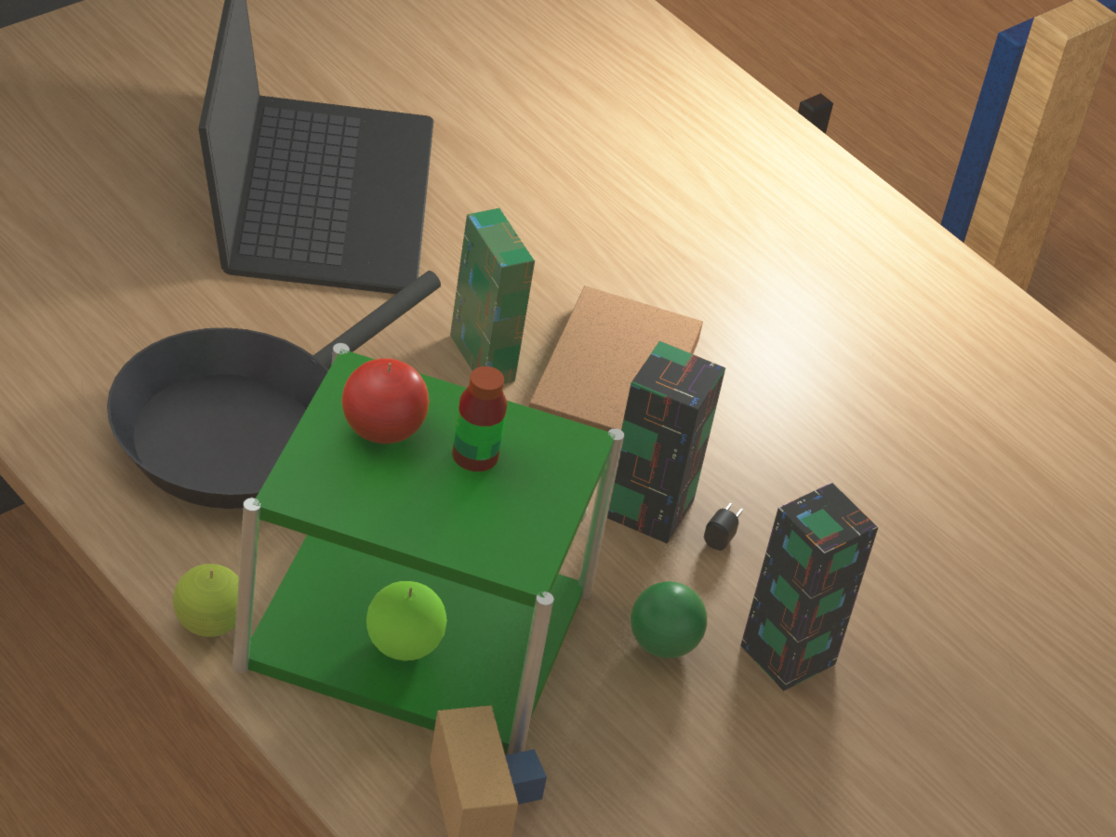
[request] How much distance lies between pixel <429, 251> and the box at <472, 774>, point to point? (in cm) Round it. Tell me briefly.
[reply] Taking depth into account, pixel <429, 251> and the box at <472, 774> are 79 centimetres apart.
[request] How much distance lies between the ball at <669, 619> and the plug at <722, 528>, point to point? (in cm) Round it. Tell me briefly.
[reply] Taking depth into account, the ball at <669, 619> and the plug at <722, 528> are 17 centimetres apart.
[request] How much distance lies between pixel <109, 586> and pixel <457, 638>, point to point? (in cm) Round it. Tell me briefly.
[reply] Taking depth into account, pixel <109, 586> and pixel <457, 638> are 34 centimetres apart.
